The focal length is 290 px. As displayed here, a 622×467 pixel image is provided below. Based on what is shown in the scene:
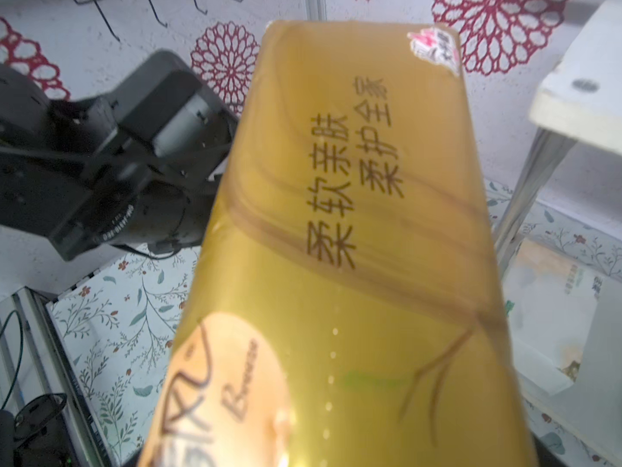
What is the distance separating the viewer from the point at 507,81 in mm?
467

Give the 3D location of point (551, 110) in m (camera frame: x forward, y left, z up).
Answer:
(0.136, -0.126, 0.060)

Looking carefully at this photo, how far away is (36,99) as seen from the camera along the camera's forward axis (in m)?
0.177

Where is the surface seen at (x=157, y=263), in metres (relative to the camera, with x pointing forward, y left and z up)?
(0.562, 0.273, -0.048)

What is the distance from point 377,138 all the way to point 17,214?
186mm

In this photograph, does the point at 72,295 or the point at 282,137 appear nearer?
the point at 282,137

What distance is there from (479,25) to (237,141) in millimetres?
567

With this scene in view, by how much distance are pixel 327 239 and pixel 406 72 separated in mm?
69

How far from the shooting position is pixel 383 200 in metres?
0.069

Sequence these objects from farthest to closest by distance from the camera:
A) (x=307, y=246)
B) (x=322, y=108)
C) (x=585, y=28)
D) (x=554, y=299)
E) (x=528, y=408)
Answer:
1. (x=528, y=408)
2. (x=554, y=299)
3. (x=585, y=28)
4. (x=322, y=108)
5. (x=307, y=246)

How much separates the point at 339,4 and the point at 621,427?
78.9 centimetres

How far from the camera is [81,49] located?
0.449m

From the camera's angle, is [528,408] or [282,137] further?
[528,408]

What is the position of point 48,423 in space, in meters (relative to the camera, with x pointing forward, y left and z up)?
(0.422, 0.332, -0.225)

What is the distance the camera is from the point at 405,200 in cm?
6.9

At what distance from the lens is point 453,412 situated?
0.164 feet

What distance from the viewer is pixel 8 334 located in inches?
20.35

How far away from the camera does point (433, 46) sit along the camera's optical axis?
10.2 cm

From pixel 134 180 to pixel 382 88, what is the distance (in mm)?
171

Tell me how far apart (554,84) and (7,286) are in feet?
2.519

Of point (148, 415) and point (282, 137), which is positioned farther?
point (148, 415)

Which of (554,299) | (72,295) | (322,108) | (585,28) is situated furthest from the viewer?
(72,295)

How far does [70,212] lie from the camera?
0.585ft
